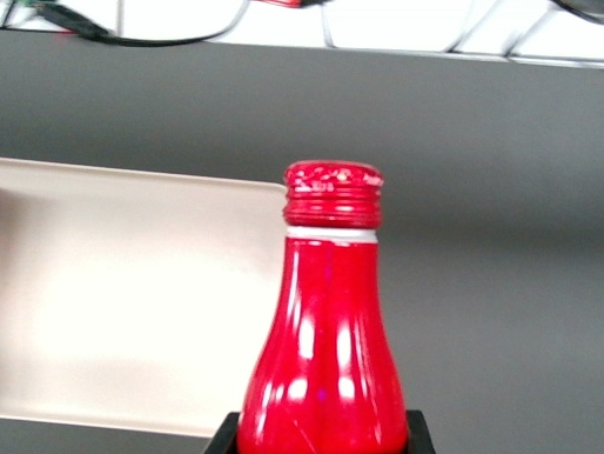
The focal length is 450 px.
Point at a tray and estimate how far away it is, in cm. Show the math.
Location: (132, 289)
Edge pixels: (103, 426), (127, 170)
Apparent size = √((127 − 103)² + (426 − 170)²) = 257 px
Actual size ≈ 27.0 cm
Depth = focal length × actual size / apparent size = 450 × 27.0 / 257 = 47.3 cm
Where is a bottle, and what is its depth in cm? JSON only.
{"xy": [322, 429], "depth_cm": 11.6}
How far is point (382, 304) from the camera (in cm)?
48.0
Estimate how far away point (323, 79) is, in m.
0.48
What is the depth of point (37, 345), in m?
0.47
